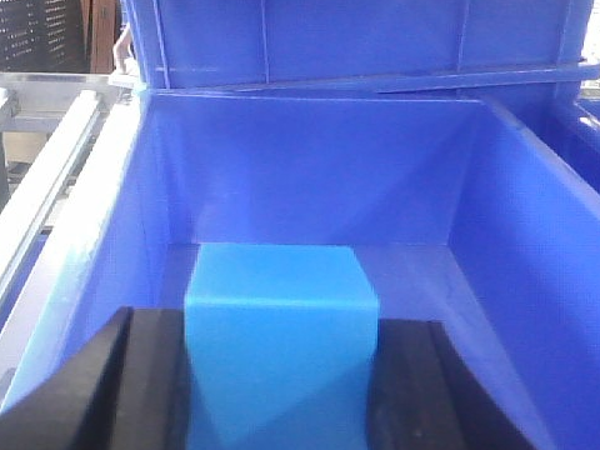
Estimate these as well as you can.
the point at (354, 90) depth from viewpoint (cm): 61
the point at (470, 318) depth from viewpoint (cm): 59
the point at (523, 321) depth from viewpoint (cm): 52
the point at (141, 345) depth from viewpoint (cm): 10
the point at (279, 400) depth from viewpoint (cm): 12
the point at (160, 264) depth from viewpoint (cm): 59
